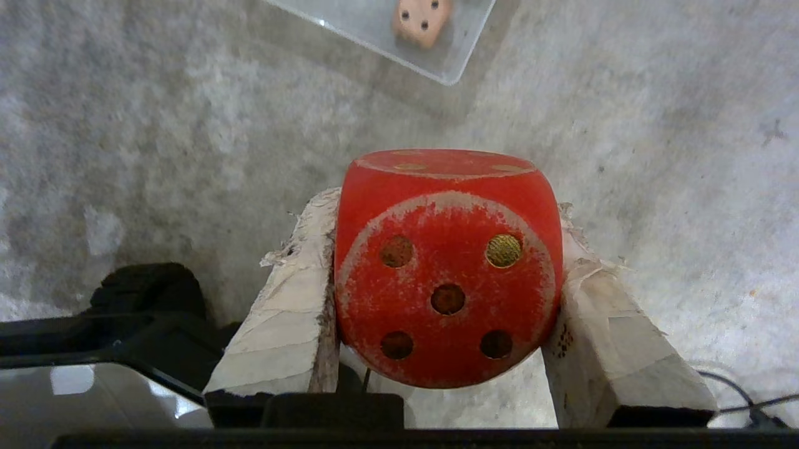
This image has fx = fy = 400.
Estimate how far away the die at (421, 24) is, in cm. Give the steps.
Actual span: about 5.1 cm
Endpoints: (392, 24), (444, 24)
Span in the image = 444 - 392 = 52 px
Distance = focal length * actual span / span in the image = 400 * 5.1 / 52 = 39.2 cm
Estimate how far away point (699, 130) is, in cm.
45.3
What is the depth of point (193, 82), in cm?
46.5
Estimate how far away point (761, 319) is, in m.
0.520
